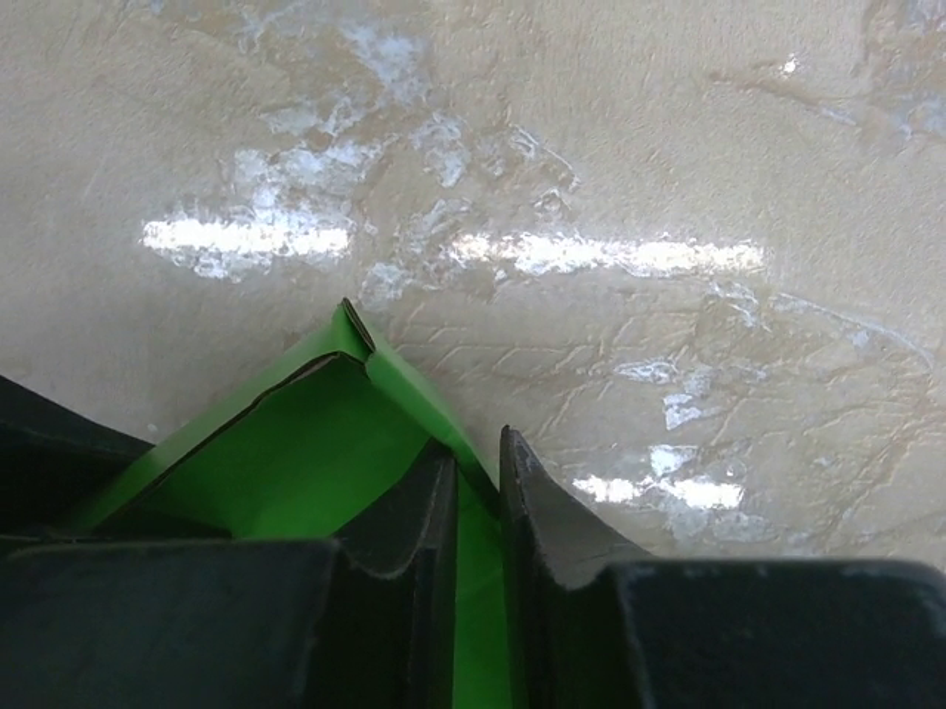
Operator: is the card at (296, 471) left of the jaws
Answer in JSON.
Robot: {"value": true}
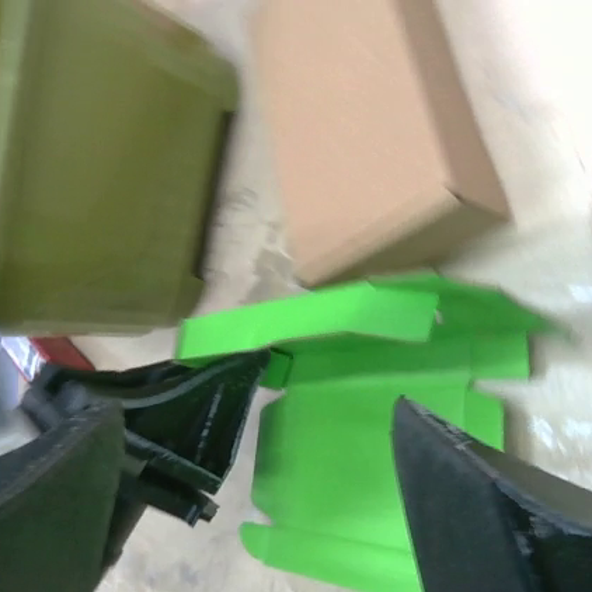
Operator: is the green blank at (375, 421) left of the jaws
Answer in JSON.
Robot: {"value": false}
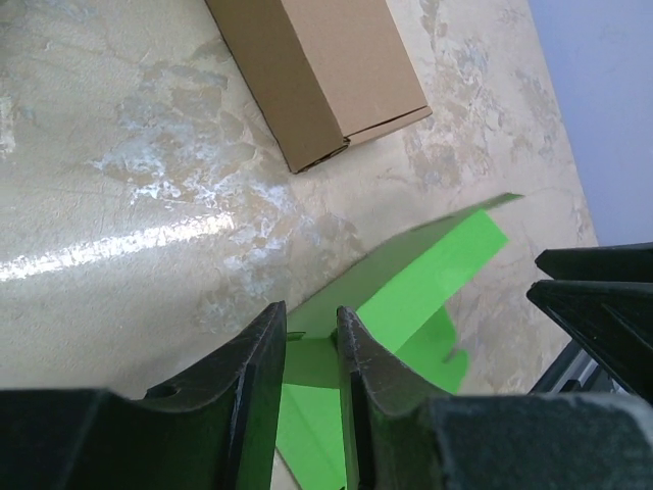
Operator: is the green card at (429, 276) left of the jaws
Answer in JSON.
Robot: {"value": false}
